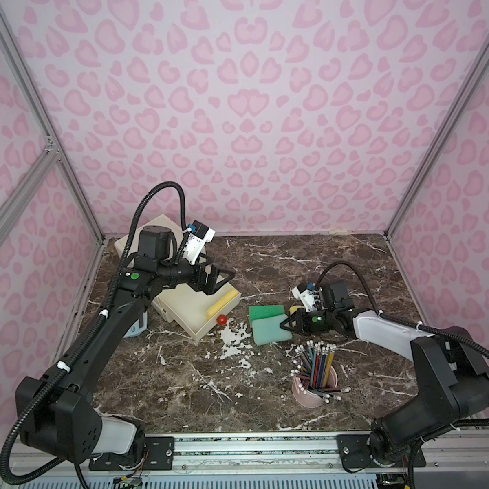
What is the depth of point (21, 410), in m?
0.413
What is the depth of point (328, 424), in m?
0.795
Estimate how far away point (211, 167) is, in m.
1.052
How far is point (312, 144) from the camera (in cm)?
98.6
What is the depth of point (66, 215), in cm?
105.8
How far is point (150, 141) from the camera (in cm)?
97.2
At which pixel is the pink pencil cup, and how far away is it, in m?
(305, 399), 0.825 m
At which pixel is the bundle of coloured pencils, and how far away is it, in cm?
(312, 362), 77.7 cm
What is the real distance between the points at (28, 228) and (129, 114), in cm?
44.3
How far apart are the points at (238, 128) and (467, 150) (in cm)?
66.8
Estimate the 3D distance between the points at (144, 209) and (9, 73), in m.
0.631
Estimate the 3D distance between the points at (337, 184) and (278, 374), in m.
0.692
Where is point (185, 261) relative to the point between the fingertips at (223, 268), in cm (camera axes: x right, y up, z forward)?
-8.2, 1.8, -7.5
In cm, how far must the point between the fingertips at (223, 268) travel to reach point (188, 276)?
11.4
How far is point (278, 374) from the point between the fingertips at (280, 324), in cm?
14.0
